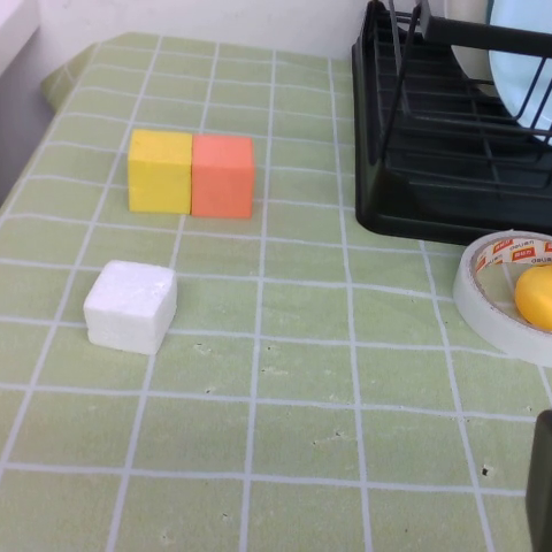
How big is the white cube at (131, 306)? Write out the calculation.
True size ≈ 4.5 cm
Endpoints: (86, 300), (174, 313)
Apparent size = sqrt((174 - 86)^2 + (313 - 300)^2) = 89 px
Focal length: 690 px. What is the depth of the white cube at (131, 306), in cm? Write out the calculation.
Distance from the camera = focal length * true size / apparent size = 690 * 4.5 / 89 = 34.9 cm
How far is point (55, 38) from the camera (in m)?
0.649
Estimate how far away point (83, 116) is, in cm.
52.2
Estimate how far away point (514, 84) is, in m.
0.493
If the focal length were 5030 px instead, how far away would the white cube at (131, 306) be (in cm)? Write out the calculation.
Distance from the camera = focal length * true size / apparent size = 5030 * 4.5 / 89 = 254.3 cm
